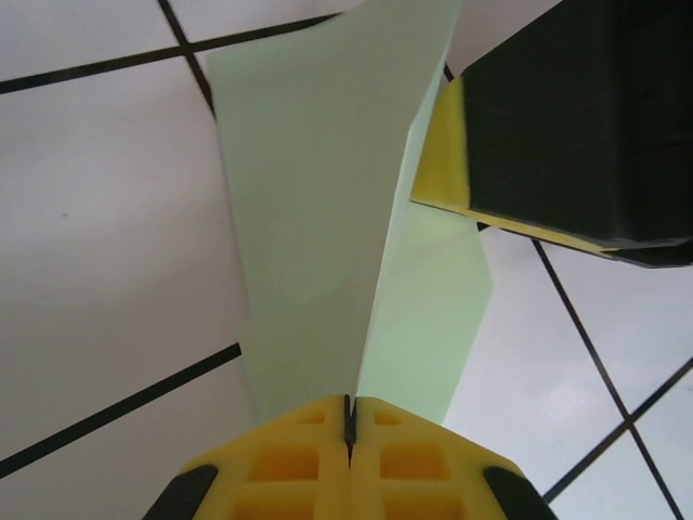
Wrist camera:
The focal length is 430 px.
the creased paper located at 314,184 z-depth = 15.2 cm
point 257,120 z distance from camera = 15.0 cm
3D distance between point 257,120 and point 471,464 = 12.8 cm
